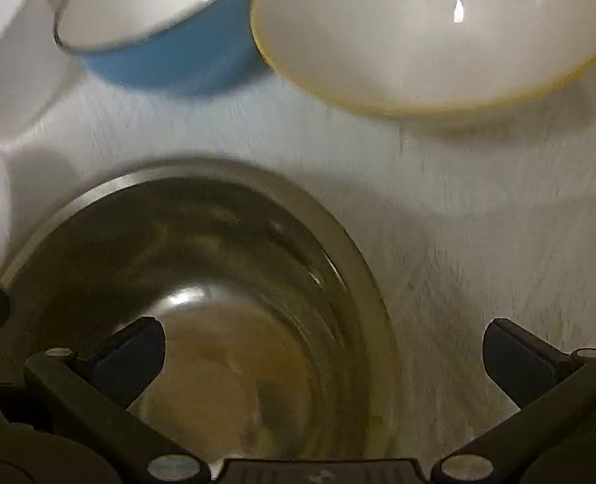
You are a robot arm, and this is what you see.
**Question:** Locate a cream bowl and estimate the distance from the camera (mm).
**Answer:** (435, 0), 229 mm

**Question:** How far does the point at (105, 75) lie from the point of view of this shot? No need to be exact.
**Answer:** Approximately 240 mm.

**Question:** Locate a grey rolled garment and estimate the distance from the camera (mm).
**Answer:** I don't see a grey rolled garment.

**Question:** The point at (234, 47) from the point at (432, 63), distance? No need to be exact.
**Answer:** They're about 101 mm apart.

